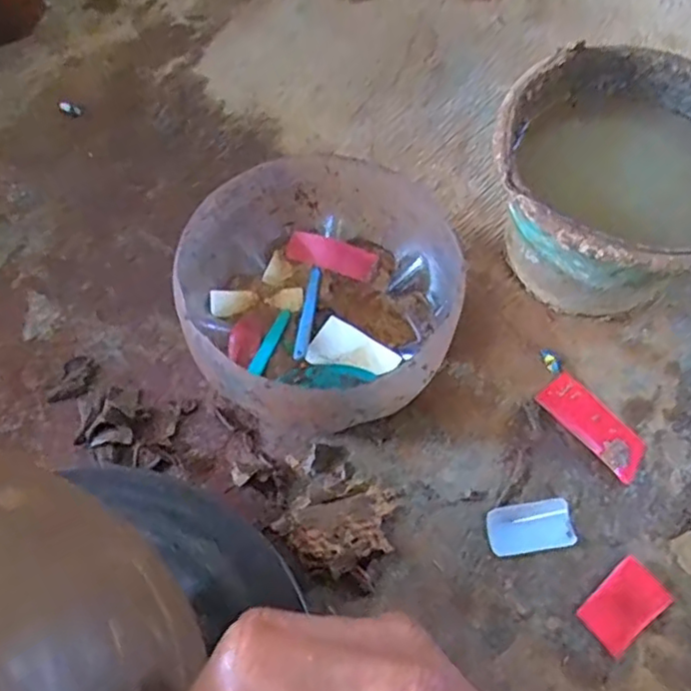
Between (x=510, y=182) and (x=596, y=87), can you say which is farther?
(x=596, y=87)

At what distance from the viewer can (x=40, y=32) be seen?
2.718 feet

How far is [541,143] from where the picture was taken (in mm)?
664

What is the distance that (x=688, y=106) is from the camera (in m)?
0.625

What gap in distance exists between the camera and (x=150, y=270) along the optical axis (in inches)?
26.00

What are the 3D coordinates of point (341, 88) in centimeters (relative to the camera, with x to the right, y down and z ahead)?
(-0.6, -33.2, 81.6)

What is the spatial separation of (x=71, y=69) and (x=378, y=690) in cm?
84.0

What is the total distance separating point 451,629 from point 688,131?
1.700 feet

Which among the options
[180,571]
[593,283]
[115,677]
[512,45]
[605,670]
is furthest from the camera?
[512,45]

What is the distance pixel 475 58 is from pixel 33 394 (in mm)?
691

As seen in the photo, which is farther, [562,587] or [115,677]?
[562,587]

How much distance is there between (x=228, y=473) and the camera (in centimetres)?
56.9

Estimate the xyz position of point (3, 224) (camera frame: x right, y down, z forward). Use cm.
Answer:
(-37.2, -13.2, 68.9)

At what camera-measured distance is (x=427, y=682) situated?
17.7 cm

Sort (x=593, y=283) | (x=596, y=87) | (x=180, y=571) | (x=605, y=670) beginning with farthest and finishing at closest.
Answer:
(x=596, y=87) > (x=593, y=283) > (x=605, y=670) > (x=180, y=571)

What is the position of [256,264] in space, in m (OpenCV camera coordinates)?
(-0.091, -0.083, 0.644)

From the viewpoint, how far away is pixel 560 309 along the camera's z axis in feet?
2.139

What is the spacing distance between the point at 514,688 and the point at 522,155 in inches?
19.63

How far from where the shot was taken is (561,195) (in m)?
0.695

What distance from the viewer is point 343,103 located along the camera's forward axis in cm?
80.6

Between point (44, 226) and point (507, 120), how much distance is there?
493mm

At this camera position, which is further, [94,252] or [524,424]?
[94,252]

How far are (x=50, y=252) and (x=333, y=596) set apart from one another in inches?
18.07
